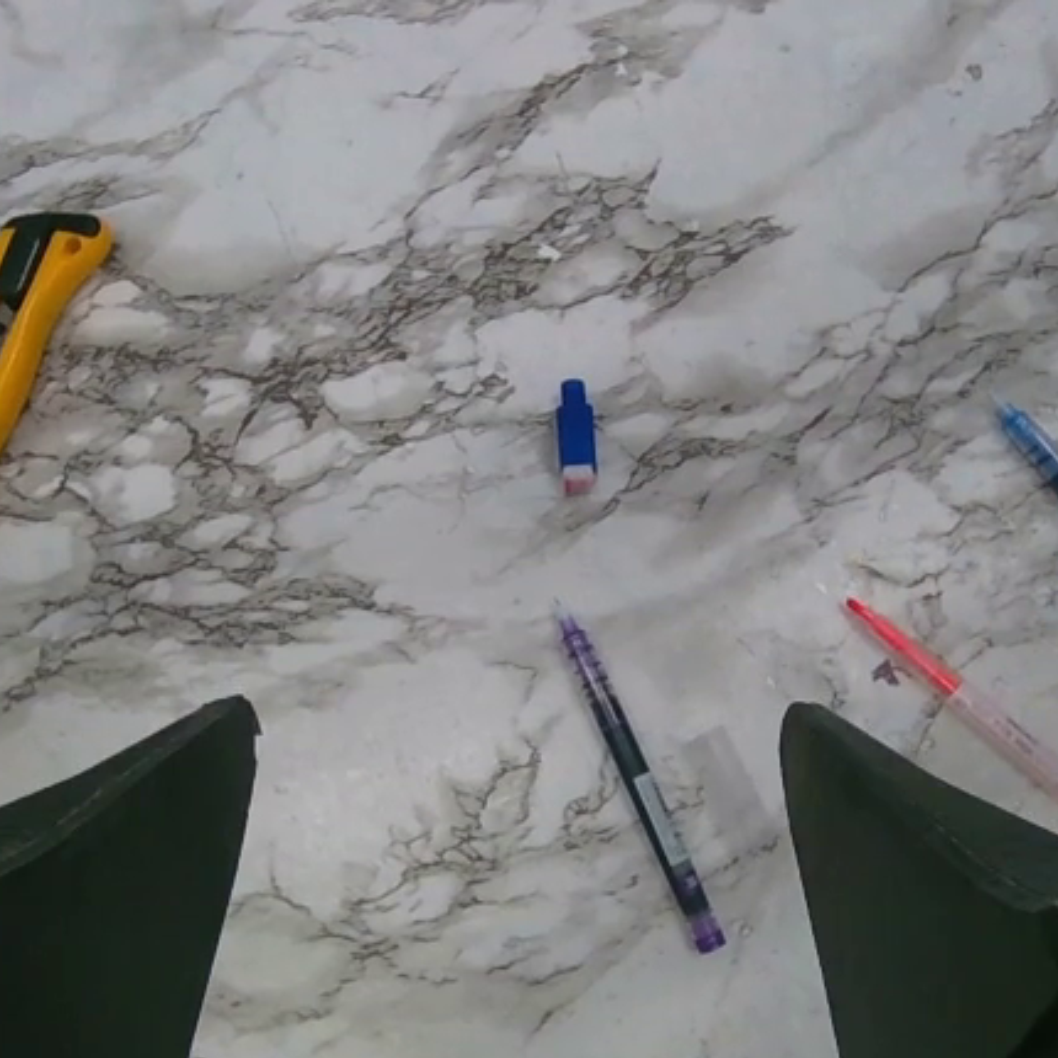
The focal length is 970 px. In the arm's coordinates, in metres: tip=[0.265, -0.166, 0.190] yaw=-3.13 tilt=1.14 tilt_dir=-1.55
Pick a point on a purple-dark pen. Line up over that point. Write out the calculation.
Purple-dark pen: at (677, 862)
Spot straight below the gripper: (550, 802)
Offset right in the image ≈ 0.041 m
Offset up in the image ≈ -0.019 m
Image right, in the arm's axes = (cos(yaw), sin(yaw)) = (cos(-3.13), sin(-3.13)) = (-1.000, -0.012)
Image up, in the arm's axes = (-sin(yaw), cos(yaw)) = (0.012, -1.000)
Move = offset right × image right + offset up × image up = 0.041 × (-1.000, -0.012) + (-0.019) × (0.012, -1.000) = (-0.041, 0.019) m
Target = tip + move = (0.265, -0.166) + (-0.041, 0.019) = (0.224, -0.147) m
Length of the move = √((-0.041)² + 0.019²) = 0.045 m
Lined up before moving (within 0.02 m)? 0.045 ≥ 0.02, so no
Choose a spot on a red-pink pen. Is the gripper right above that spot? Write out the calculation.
Red-pink pen: at (987, 719)
Spot straight below the gripper: (550, 802)
Offset right in the image ≈ 0.143 m
Offset up in the image ≈ 0.024 m
Image right, in the arm's axes = (cos(yaw), sin(yaw)) = (cos(-3.13), sin(-3.13)) = (-1.000, -0.012)
Image up, in the arm's axes = (-sin(yaw), cos(yaw)) = (0.012, -1.000)
Move = offset right × image right + offset up × image up = 0.143 × (-1.000, -0.012) + 0.024 × (0.012, -1.000) = (-0.143, -0.026) m
Target = tip + move = (0.265, -0.166) + (-0.143, -0.026) = (0.122, -0.192) m
Length of the move = √((-0.143)² + (-0.026)²) = 0.145 m
Lined up (within 0.02 m)? 0.145 ≥ 0.02, so no
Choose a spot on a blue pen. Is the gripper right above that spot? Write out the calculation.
Blue pen: at (1032, 441)
Spot straight below the gripper: (550, 802)
Offset right in the image ≈ 0.169 m
Offset up in the image ≈ 0.121 m
Image right, in the arm's axes = (cos(yaw), sin(yaw)) = (cos(-3.13), sin(-3.13)) = (-1.000, -0.012)
Image up, in the arm's axes = (-sin(yaw), cos(yaw)) = (0.012, -1.000)
Move = offset right × image right + offset up × image up = 0.169 × (-1.000, -0.012) + 0.121 × (0.012, -1.000) = (-0.168, -0.123) m
Target = tip + move = (0.265, -0.166) + (-0.168, -0.123) = (0.097, -0.289) m
Length of the move = √((-0.168)² + (-0.123)²) = 0.208 m
Lined up (within 0.02 m)? 0.208 ≥ 0.02, so no
